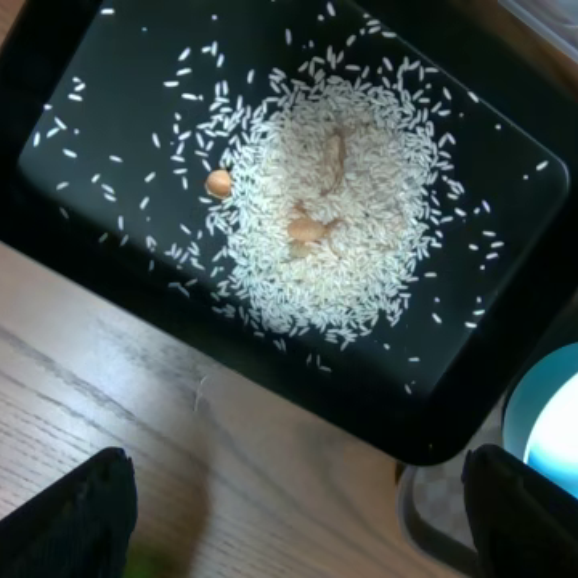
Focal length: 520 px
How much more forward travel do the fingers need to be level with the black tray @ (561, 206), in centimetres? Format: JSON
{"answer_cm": 20.4}

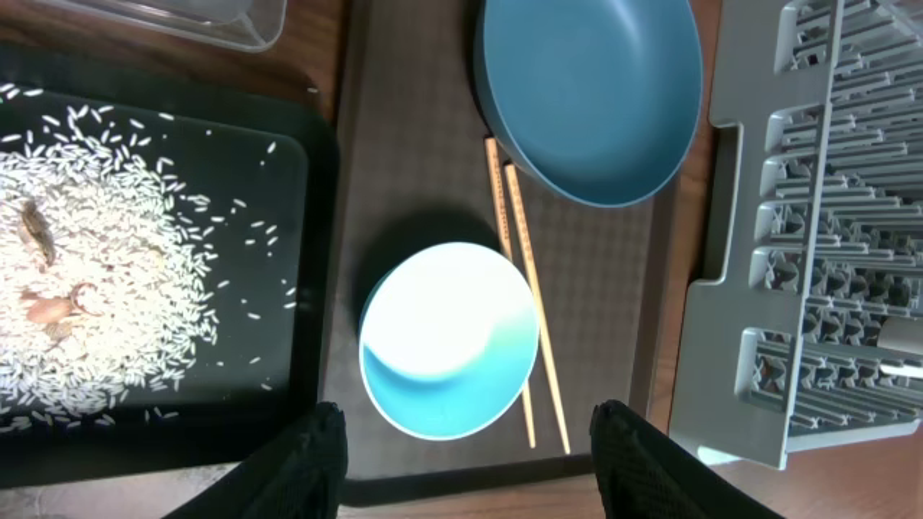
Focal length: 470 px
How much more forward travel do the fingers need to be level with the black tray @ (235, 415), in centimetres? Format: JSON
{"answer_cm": 13.2}

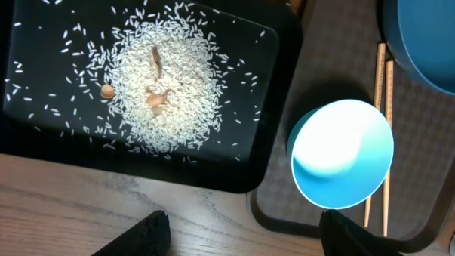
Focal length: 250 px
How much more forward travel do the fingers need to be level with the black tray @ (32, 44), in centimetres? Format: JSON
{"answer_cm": 17.0}

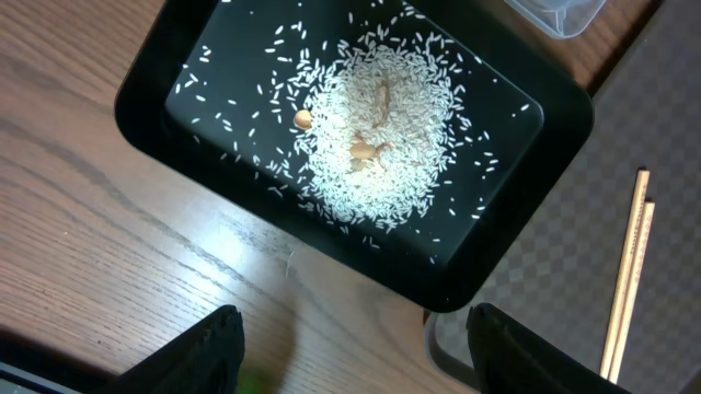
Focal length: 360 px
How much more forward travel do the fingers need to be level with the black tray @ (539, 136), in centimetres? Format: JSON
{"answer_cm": 20.2}

